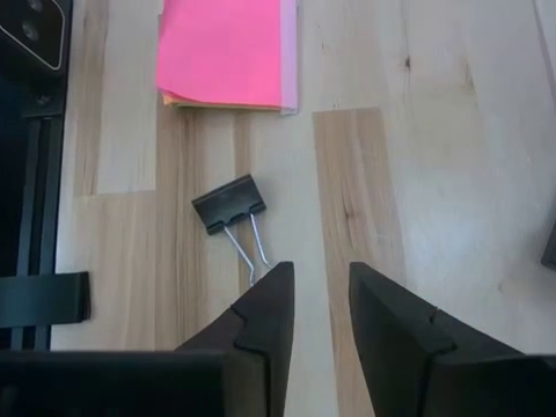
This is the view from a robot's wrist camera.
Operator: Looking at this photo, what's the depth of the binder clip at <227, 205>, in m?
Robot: Around 0.191 m.
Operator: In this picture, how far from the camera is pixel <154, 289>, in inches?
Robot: Around 7.6 in.
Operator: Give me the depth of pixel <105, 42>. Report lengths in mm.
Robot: Around 229 mm.
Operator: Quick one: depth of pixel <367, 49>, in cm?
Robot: Around 21.4 cm.
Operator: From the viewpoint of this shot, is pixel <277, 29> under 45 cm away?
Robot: Yes.
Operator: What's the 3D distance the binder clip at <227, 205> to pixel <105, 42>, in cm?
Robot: Around 13.3 cm.
